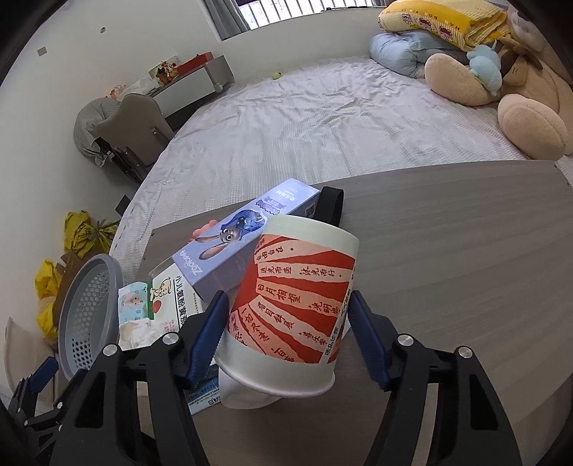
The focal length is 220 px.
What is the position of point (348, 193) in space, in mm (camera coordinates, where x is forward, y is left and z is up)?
(243, -71, 60)

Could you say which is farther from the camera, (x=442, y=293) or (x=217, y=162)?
(x=217, y=162)

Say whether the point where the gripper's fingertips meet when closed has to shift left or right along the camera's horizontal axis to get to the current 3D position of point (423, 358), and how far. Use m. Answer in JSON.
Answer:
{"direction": "right", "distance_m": 0.047}

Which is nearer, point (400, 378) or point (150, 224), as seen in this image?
point (400, 378)

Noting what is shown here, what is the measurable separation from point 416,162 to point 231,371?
45.4 cm

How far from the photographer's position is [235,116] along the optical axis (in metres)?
0.79

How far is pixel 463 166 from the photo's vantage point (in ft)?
0.69

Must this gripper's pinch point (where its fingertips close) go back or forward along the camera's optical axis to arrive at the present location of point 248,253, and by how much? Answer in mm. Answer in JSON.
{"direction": "forward", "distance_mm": 53}

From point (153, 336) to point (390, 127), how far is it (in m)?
0.61

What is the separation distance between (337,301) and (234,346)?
5.0 centimetres

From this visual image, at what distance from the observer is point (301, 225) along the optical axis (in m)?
0.10

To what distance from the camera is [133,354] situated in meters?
0.06

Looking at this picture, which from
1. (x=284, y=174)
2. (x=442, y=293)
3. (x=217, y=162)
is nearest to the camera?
(x=442, y=293)

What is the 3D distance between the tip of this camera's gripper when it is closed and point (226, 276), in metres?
0.07

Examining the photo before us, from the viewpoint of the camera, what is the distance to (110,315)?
225 millimetres

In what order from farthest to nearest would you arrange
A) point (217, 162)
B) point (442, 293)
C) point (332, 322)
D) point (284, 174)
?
point (217, 162) → point (284, 174) → point (442, 293) → point (332, 322)

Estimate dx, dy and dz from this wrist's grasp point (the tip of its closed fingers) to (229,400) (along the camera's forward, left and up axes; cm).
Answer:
(0.5, 4.6, -8.4)

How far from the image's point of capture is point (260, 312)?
9.0 centimetres

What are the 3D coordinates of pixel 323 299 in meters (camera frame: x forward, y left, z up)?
(0.090, -0.015, -0.023)

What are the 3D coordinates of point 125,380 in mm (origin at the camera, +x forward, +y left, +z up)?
(51, 58, -48)

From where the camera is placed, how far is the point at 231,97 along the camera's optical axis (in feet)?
3.35

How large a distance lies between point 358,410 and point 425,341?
7.6 centimetres

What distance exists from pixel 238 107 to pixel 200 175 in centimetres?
52.9

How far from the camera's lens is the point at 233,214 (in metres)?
0.20

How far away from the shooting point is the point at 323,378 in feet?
0.28

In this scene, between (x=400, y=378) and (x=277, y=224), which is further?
(x=277, y=224)

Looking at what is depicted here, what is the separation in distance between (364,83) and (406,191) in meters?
0.78
